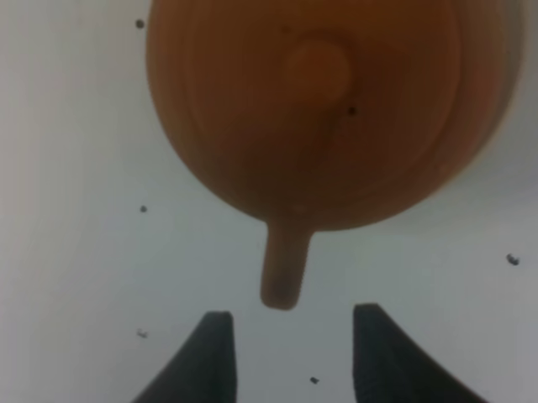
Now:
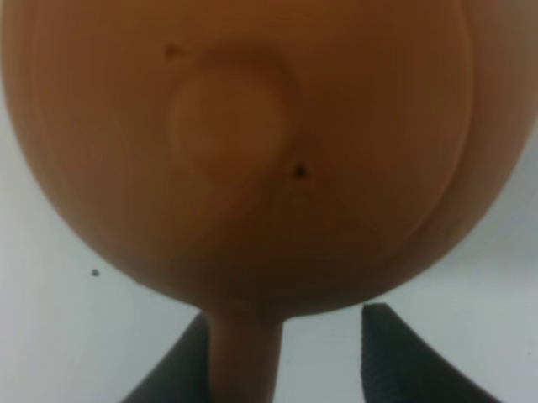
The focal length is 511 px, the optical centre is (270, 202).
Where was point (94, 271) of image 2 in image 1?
[142, 208]
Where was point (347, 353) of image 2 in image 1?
[341, 291]
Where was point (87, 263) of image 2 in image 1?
[143, 199]
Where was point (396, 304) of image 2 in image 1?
[384, 253]
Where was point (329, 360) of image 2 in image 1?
[326, 297]
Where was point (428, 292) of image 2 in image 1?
[410, 245]
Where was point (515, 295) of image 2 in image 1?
[477, 252]
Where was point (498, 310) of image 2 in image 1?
[462, 264]
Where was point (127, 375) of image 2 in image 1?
[156, 299]
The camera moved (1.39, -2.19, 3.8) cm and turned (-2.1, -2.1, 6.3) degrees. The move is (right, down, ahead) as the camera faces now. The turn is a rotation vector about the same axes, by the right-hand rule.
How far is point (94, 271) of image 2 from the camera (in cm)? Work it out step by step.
Same point in image 1: (142, 208)
Lens distortion: small
With the camera's turn undone = (142, 208) rotated by (2.1, 2.1, -6.3) degrees = (162, 202)
Parallax in y = 202 − 271 = -69 px
Pixels from centre = 202 − 202 = 0 px
Depth = (focal length × move down − pixels from centre × move ahead) / parallax = (511 × (-2.19) − 0 × 3.8) / (-69) = (-1119.09 − 0) / (-69) = -1119.09 / (-69) = 16.2 cm
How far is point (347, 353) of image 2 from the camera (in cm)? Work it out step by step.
Same point in image 1: (341, 291)
Lens distortion: small
With the camera's turn undone = (341, 291) rotated by (2.1, 2.1, -6.3) degrees = (368, 263)
Parallax in y = 263 − 353 = -90 px
Pixels from centre = 263 − 202 = 61 px
Depth = (focal length × move down − pixels from centre × move ahead) / parallax = (511 × (-2.19) − 61 × 3.8) / (-90) = (-1119.09 − 231.8) / (-90) = -1350.89 / (-90) = 15.0 cm
